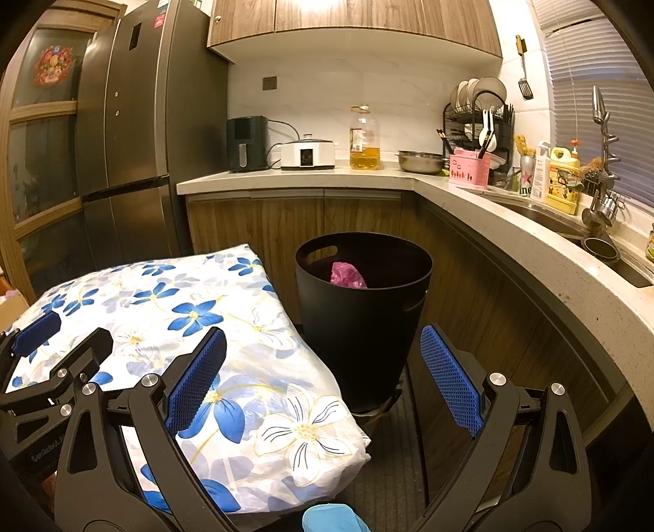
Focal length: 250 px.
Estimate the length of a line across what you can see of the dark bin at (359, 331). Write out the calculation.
Real size ~ 18.3 cm
Edges: (302, 322), (418, 322)
Size in the image = 418 - 302 = 116 px
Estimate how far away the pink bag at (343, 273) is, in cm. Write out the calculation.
Real size ~ 6.3 cm
Edges: (331, 272), (362, 277)
Size in the image = sqrt((362 - 331)**2 + (277 - 272)**2) = 31 px
Distance from the camera = focal length * real size / size in the image = 250 * 6.3 / 31 = 50.8 cm
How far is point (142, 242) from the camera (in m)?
0.91
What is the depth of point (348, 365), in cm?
36.4
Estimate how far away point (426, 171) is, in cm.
112.4
